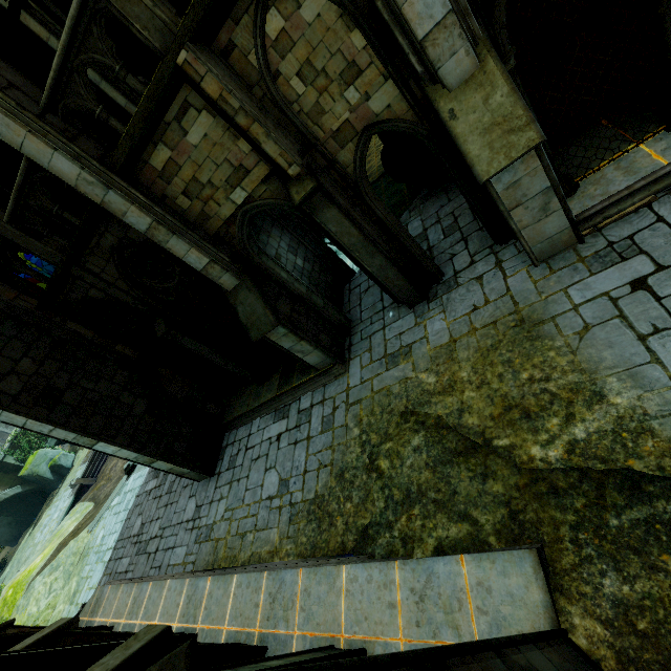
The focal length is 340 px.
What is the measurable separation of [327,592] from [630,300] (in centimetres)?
688

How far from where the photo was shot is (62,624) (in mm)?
7762

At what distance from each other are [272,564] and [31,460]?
1351 inches

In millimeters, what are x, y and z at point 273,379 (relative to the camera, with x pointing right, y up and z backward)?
(-2089, -1457, -11234)

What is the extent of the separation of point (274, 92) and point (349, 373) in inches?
248

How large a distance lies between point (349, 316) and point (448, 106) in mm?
6263

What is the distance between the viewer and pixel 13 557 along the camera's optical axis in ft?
90.9

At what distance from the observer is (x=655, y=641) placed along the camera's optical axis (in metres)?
3.23

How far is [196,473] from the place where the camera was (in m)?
11.2

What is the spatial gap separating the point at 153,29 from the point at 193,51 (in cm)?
66

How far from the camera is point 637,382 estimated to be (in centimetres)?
455

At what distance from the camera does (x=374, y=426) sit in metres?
7.46

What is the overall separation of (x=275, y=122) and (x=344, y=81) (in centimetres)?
133

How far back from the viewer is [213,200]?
7023 mm

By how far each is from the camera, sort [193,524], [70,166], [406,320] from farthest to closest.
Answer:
[193,524] > [406,320] > [70,166]

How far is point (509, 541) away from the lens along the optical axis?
14.9 ft

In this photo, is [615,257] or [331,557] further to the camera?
[331,557]

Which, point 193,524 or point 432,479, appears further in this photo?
point 193,524

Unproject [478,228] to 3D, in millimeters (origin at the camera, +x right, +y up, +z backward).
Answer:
(3586, 2693, -8406)

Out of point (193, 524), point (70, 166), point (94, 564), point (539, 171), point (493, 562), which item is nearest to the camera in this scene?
point (493, 562)

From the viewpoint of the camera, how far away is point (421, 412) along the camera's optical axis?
6758 mm

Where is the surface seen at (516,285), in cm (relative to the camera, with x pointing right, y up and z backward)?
(363, 100, -673)

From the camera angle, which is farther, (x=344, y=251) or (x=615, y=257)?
(x=344, y=251)
